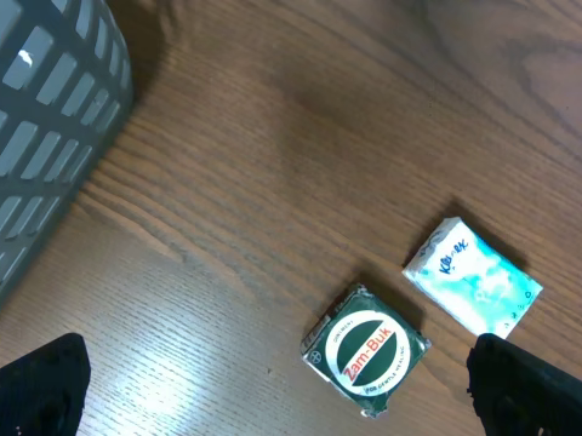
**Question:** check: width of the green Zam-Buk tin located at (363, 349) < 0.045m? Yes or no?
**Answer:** No.

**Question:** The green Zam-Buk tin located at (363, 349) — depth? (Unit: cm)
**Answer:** 26.0cm.

